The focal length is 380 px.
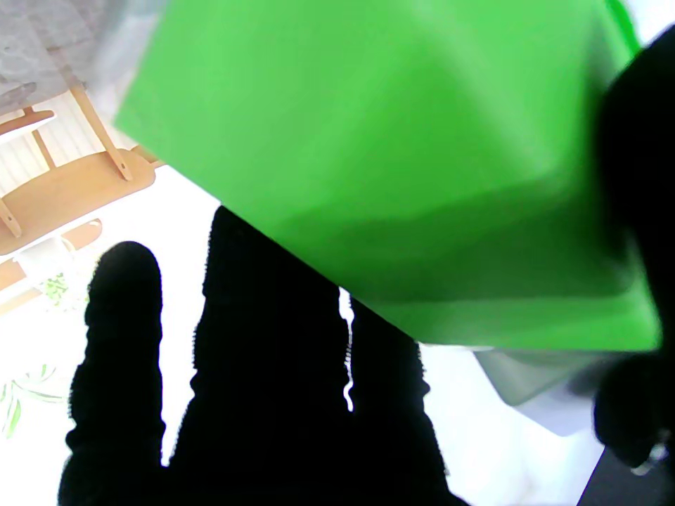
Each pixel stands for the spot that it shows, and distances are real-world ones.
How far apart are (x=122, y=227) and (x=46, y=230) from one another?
7.0cm

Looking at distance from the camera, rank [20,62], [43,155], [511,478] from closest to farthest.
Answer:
[20,62]
[43,155]
[511,478]

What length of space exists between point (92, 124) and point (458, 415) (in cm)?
60.2

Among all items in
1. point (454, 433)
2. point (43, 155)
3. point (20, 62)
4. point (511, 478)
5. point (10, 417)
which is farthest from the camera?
point (511, 478)

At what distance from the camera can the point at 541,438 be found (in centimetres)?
68.3

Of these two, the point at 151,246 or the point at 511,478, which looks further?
the point at 511,478

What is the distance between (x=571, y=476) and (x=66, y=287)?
0.85m

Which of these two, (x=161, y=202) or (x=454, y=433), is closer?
(x=161, y=202)

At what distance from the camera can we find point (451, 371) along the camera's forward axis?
566 millimetres

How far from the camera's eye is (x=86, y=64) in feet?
1.12

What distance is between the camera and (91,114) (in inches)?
15.51

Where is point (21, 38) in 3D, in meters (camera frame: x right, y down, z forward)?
(-0.221, -0.150, 0.251)

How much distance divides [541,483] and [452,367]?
0.31 meters

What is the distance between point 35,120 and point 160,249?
0.18 metres

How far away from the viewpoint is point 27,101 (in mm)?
354

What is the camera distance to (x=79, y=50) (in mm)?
311

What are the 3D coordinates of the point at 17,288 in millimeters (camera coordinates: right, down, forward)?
(-310, 34, 349)

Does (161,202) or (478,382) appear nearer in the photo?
(161,202)

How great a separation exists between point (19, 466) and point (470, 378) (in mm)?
560

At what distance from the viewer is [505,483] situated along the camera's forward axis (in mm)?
627

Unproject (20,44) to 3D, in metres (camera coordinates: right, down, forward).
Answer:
(-0.227, -0.150, 0.257)

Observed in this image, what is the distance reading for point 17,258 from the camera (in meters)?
0.35

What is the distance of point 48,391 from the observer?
348 millimetres
